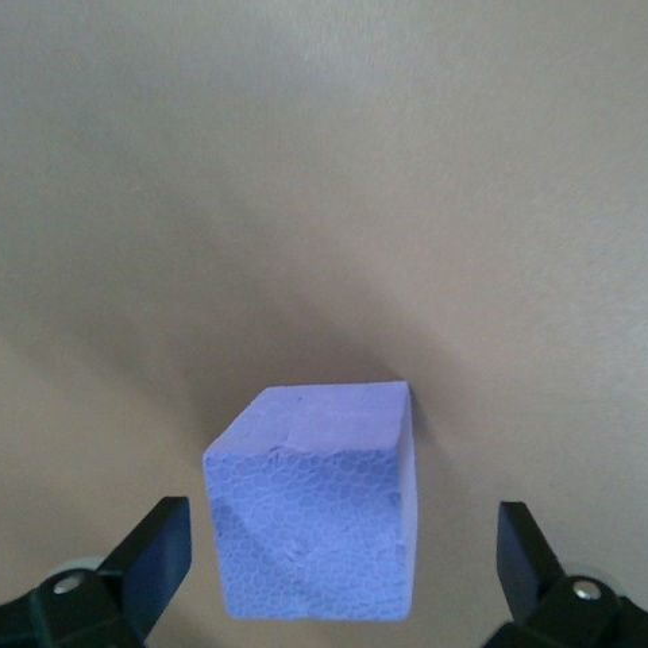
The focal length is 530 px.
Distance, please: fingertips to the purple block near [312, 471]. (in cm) 3.2 cm.
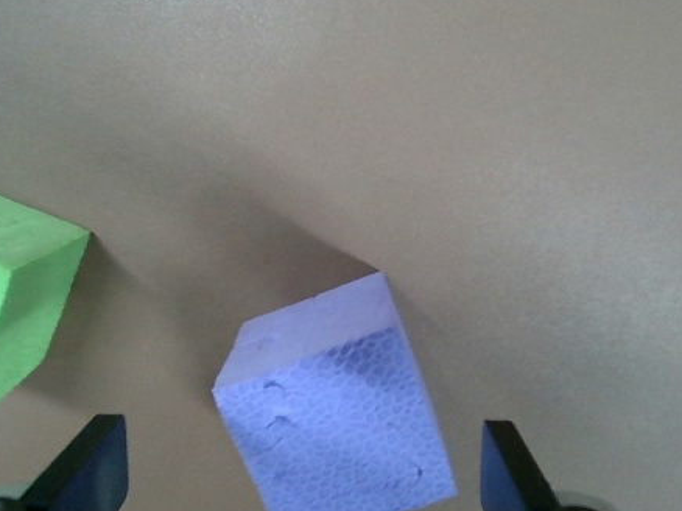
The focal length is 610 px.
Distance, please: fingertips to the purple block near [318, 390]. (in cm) 1.8 cm.
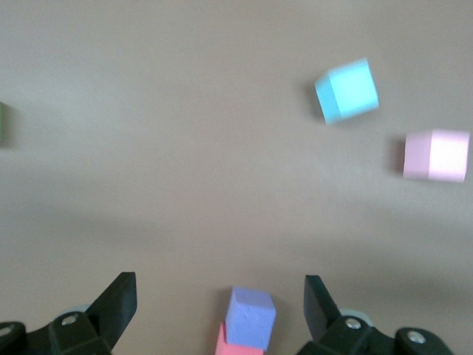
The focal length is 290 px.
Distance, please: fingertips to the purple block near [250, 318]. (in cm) 27.1 cm.
